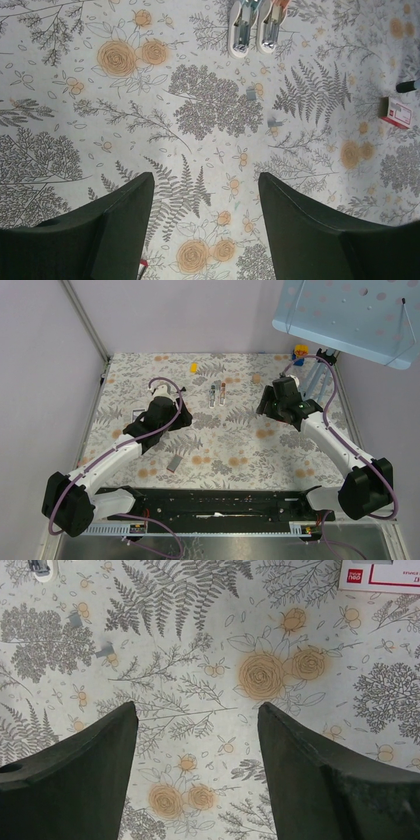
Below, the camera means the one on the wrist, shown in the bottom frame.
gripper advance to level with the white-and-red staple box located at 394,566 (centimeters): 12.2
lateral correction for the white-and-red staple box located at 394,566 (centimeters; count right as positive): +14.1
